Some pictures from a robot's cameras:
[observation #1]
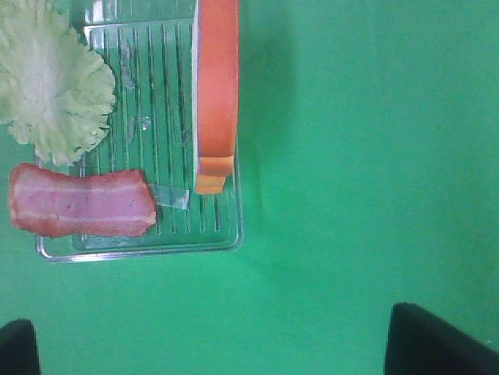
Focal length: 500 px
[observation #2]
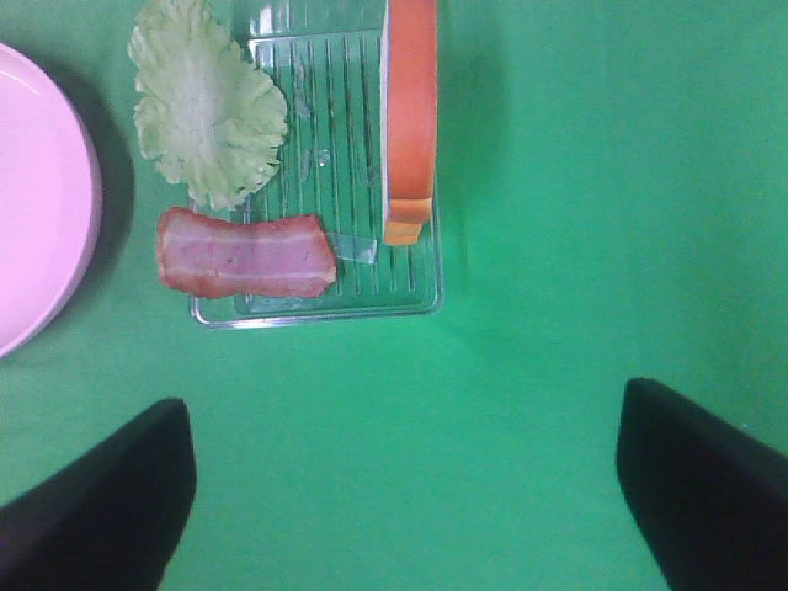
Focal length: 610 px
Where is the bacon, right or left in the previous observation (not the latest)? left
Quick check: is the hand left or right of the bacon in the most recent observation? right
